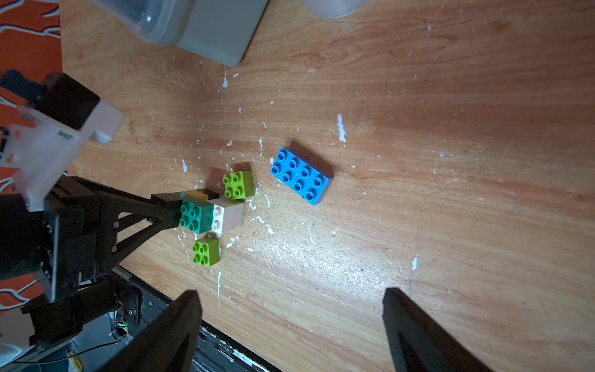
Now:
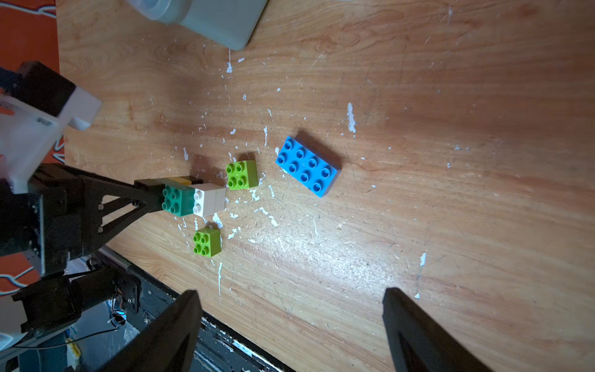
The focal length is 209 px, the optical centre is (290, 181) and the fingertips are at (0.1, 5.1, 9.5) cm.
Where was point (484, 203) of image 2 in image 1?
[470, 207]
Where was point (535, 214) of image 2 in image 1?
[519, 217]
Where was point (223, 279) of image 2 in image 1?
[222, 288]
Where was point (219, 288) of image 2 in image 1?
[219, 297]
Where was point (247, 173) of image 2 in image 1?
[243, 183]
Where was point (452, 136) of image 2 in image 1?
[437, 143]
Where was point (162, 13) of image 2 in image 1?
[160, 37]
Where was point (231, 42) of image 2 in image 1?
[226, 59]
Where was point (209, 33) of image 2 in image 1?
[205, 52]
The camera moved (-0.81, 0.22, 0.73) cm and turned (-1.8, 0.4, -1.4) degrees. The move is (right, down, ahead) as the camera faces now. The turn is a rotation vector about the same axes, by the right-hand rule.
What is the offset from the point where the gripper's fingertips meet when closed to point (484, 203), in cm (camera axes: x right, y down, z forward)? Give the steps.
In image 1: (470, 207)
Lens distortion: small
Without the rotation = (470, 207) rotated by (1.8, -0.4, 1.4) degrees = (466, 205)
Shift in x = 466 - 484 = -18 px
Pixels from centre = 466 - 290 = 176 px
Depth = (focal length · move right - pixels from centre · move ahead) / shift = (209 · (-0.81) - 176 · 0.73) / (-18) = (-169.29 - 128.48) / (-18) = -297.77 / (-18) = 16.5 cm
Right of the camera = (x - centre x) · depth / focal length = (484 - 290) · 16.5 / 209 = 15.3 cm
Down from the camera = (y - centre y) · depth / focal length = (203 - 181) · 16.5 / 209 = 1.7 cm
Offset = (right, down, depth) - fingertips = (15.3, 1.7, 16.5) - (0.1, 5.1, 9.5) = (15.2, -3.4, 7.0) cm
Would closing now pinch that exact spot? no
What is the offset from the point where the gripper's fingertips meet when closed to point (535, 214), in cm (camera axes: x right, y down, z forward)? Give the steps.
In image 1: (519, 217)
Lens distortion: small
Without the rotation = (519, 217) rotated by (1.8, -0.4, 1.4) degrees = (514, 216)
Shift in x = 514 - 535 = -21 px
Pixels from centre = 514 - 290 = 224 px
Depth = (focal length · move right - pixels from centre · move ahead) / shift = (209 · (-0.81) - 224 · 0.73) / (-21) = (-169.29 - 163.52) / (-21) = -332.81 / (-21) = 15.8 cm
Right of the camera = (x - centre x) · depth / focal length = (535 - 290) · 15.8 / 209 = 18.5 cm
Down from the camera = (y - centre y) · depth / focal length = (214 - 181) · 15.8 / 209 = 2.5 cm
Offset = (right, down, depth) - fingertips = (18.5, 2.5, 15.8) - (0.1, 5.1, 9.5) = (18.4, -2.6, 6.3) cm
Would closing now pinch that exact spot? no
